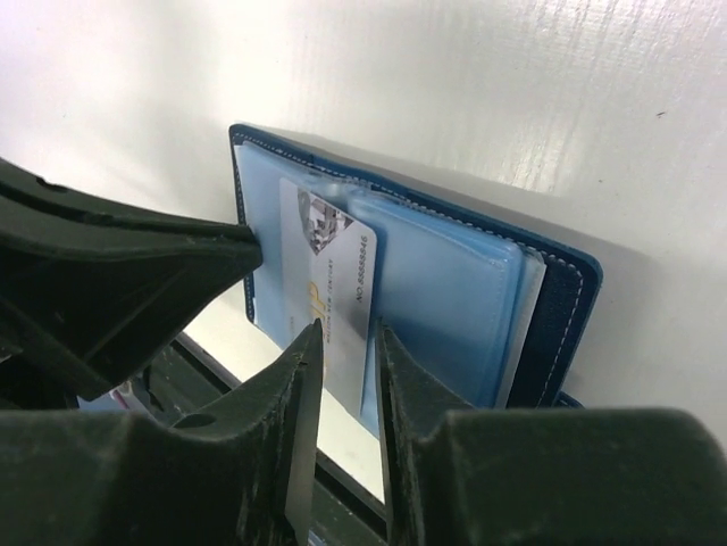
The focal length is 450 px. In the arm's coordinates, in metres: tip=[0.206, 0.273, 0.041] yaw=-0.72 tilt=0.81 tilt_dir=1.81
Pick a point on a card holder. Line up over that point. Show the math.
Card holder: at (571, 281)
Spot straight below the gripper: (365, 323)
Gap right in the picture ~ 0.062 m
Gap up in the picture ~ 0.031 m
Picture right, in the arm's axes = (cos(yaw), sin(yaw)) = (cos(-0.72), sin(-0.72)) = (0.752, -0.659)
Picture up, in the arm's axes = (-sin(yaw), cos(yaw)) = (0.659, 0.752)
Move = gap right * picture right + gap up * picture up = 0.062 * (0.752, -0.659) + 0.031 * (0.659, 0.752) = (0.067, -0.018) m
Target = tip + move = (0.206, 0.273) + (0.067, -0.018) = (0.273, 0.255) m
Length of the move = sqrt(0.067**2 + (-0.018)**2) = 0.069 m
Lined up before the move (within 0.02 m)? 0.069 >= 0.02, so no
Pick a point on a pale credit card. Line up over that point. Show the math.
Pale credit card: at (329, 249)
Spot straight below the gripper: (365, 323)
Gap right in the picture ~ -0.015 m
Gap up in the picture ~ 0.024 m
Picture right, in the arm's axes = (cos(yaw), sin(yaw)) = (cos(-0.72), sin(-0.72)) = (0.752, -0.659)
Picture up, in the arm's axes = (-sin(yaw), cos(yaw)) = (0.659, 0.752)
Move = gap right * picture right + gap up * picture up = -0.015 * (0.752, -0.659) + 0.024 * (0.659, 0.752) = (0.005, 0.028) m
Target = tip + move = (0.206, 0.273) + (0.005, 0.028) = (0.211, 0.301) m
Length of the move = sqrt(0.005**2 + 0.028**2) = 0.028 m
Lined up before the move (within 0.02 m)? 0.028 >= 0.02, so no
